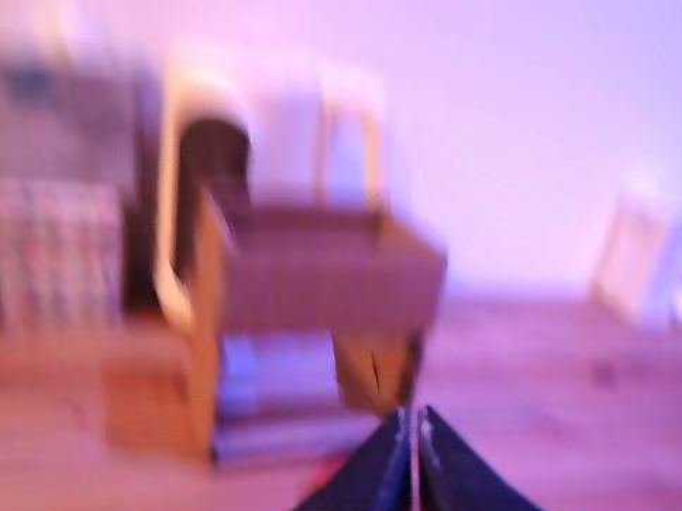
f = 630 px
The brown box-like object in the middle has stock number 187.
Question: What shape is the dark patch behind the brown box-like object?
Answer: It is tall with a rounded top, like an arch.

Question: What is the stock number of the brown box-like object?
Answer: 187

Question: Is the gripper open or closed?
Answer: Closed, or nearly so

Question: Let me know the depth of the spot at (362, 202). Use a full sentence.
Answer: The spot at (362, 202) lies at roughly 20.3 inches from the camera.

Question: What's the spatial distance between the spot at (214, 216) and the spot at (228, 141)? Use a full sentence.
Answer: Going straight from the spot at (214, 216) to the spot at (228, 141) covers 6.5 inches.

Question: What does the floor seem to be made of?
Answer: Wood

Question: What's the length of the vector from the spot at (658, 403) to the spot at pixel (334, 275)? Use a full sentence.
Answer: As the crow flies, the spot at (658, 403) to the spot at pixel (334, 275) is 14.0 inches.

Question: From the camera, how far is the spot at (20, 503)? Use a full sentence.
Answer: Looking through the camera, the spot at (20, 503) is about 14.7 inches away.

